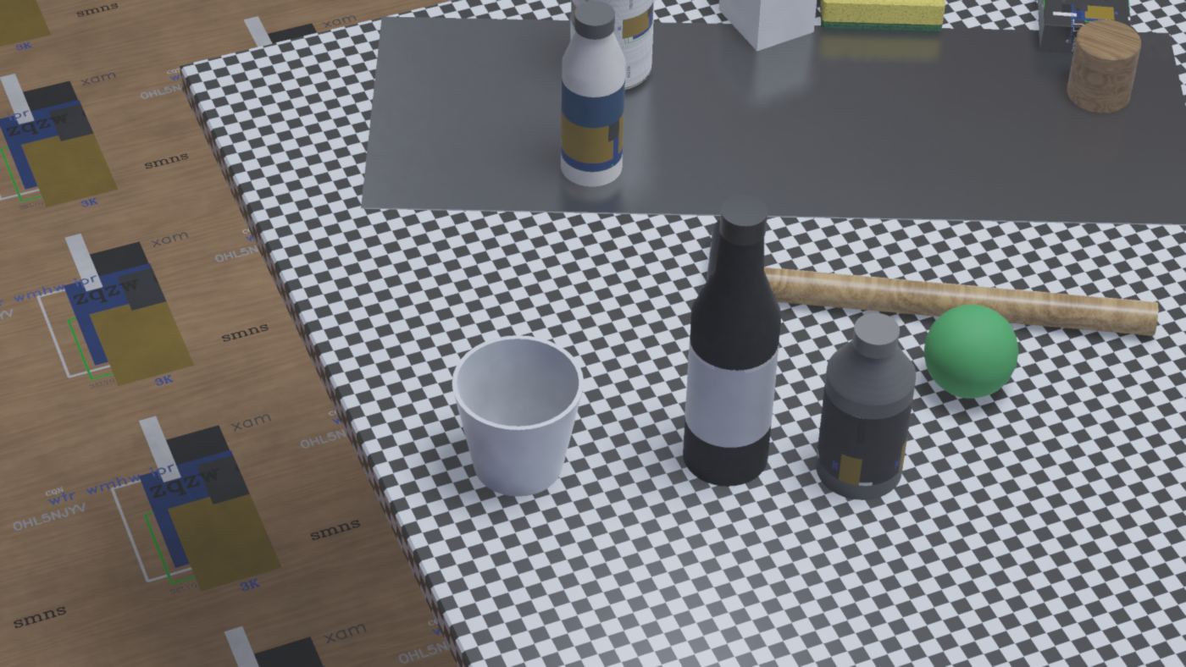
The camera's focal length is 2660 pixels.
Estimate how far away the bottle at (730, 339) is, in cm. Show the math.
Physical size ~ 5.9 cm
Opposite edges: (689, 337), (779, 343)
Size in pixels = sqrt((779 - 689)**2 + (343 - 337)**2) = 90 px
Depth = focal length * physical size / size in pixels = 2660 * 5.9 / 90 = 174.4 cm
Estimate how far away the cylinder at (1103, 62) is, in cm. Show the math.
Physical size ~ 7.4 cm
Opposite edges: (1094, 112), (1112, 21)
Size in pixels = sqrt((1112 - 1094)**2 + (112 - 21)**2) = 93 px
Depth = focal length * physical size / size in pixels = 2660 * 7.4 / 93 = 211.7 cm
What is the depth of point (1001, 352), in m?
1.87
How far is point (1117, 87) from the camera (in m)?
2.12
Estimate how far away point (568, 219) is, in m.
2.04
